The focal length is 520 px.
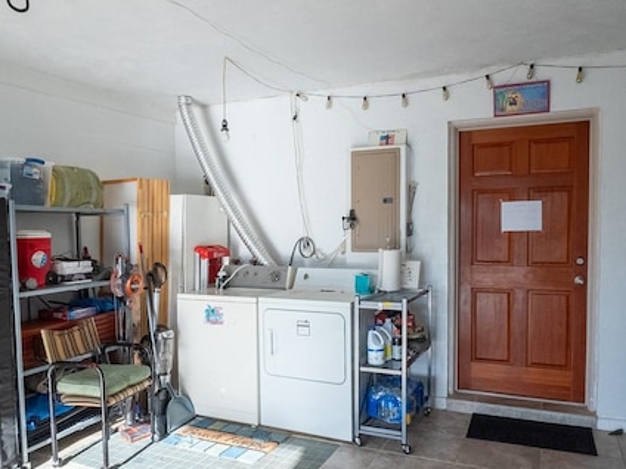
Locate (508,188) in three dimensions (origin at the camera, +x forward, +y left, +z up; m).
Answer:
(3.77, -1.39, 0.33)

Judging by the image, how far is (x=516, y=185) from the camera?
3743mm

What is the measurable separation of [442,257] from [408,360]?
91 centimetres

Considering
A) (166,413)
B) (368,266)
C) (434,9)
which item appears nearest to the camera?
(434,9)

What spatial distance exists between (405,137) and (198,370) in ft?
7.38

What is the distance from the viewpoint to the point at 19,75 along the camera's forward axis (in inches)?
136

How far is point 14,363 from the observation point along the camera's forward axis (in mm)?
2813

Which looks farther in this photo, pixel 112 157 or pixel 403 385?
pixel 112 157

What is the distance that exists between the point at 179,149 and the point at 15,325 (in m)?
2.38

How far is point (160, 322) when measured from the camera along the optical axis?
12.6ft

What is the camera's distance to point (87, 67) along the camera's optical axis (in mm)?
3513

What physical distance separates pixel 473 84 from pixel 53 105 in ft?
9.67

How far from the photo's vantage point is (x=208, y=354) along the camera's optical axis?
3591 millimetres

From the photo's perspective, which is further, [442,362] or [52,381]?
[442,362]

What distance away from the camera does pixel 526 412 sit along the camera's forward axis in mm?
3565

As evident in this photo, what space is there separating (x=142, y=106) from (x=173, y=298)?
67.0 inches

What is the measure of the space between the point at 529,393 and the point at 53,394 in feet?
10.4

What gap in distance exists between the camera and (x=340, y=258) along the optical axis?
13.5 ft

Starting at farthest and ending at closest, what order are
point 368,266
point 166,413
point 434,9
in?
point 368,266 → point 166,413 → point 434,9

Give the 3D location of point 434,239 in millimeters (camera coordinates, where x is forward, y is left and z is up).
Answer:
(3817, -885, -41)

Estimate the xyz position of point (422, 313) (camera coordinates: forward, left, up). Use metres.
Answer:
(3.87, -0.82, -0.59)

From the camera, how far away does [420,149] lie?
152 inches

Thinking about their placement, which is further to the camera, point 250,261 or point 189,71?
point 250,261
